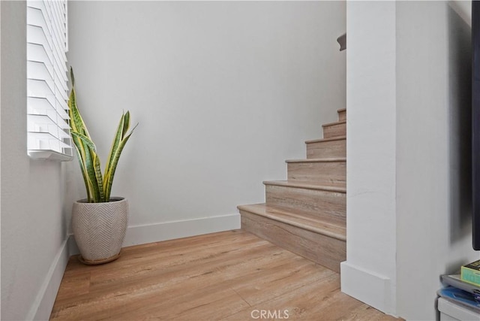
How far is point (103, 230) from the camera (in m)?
1.221
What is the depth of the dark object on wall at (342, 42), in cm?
252.8
